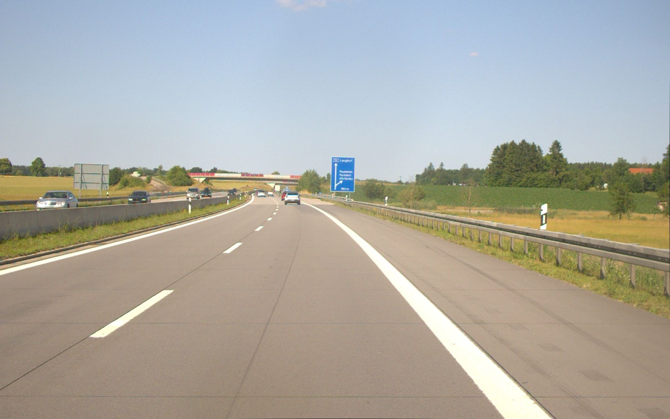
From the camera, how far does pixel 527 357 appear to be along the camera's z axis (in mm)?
11080

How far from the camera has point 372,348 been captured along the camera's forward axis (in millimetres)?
11794

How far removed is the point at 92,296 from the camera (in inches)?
683

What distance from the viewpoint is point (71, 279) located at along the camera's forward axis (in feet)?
66.4

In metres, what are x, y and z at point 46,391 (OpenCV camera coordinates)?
(-2.17, 1.40, 9.06)

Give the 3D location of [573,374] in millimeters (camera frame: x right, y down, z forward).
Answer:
(2033, 1414, 10087)

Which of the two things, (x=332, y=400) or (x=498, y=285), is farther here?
(x=498, y=285)

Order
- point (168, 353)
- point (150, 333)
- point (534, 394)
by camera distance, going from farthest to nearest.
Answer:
point (150, 333) > point (168, 353) > point (534, 394)

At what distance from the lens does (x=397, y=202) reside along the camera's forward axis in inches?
2988

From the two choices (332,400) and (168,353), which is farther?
(168,353)

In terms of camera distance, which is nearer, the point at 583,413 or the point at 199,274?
the point at 583,413

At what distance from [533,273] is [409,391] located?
1345 cm

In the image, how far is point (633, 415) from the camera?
8.18 meters

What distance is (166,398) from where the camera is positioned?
8.82m

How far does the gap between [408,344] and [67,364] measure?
344 centimetres

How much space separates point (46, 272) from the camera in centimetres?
2235

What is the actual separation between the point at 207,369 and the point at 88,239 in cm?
2586

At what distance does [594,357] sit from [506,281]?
9317 millimetres

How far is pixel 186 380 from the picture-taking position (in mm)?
9674

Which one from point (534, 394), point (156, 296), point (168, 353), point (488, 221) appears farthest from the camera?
point (488, 221)

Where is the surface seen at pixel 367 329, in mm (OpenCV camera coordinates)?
(389, 1380, 13356)

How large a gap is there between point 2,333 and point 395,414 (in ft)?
19.7

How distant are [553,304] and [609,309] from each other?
3.02 ft
